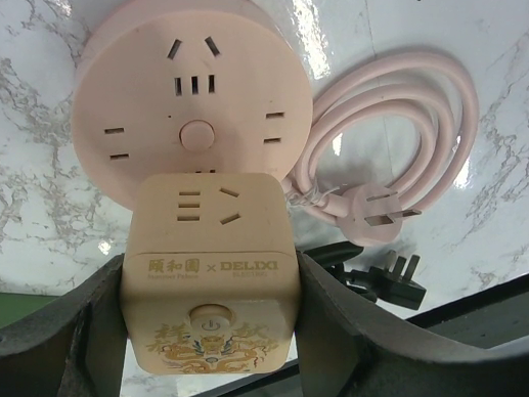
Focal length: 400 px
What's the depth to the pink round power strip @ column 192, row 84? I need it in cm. 15.1 centimetres
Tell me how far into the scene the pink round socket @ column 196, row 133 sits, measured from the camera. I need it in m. 0.165 metres
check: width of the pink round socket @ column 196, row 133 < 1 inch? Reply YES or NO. YES
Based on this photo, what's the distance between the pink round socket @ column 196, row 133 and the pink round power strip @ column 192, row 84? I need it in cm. 2.1 centimetres
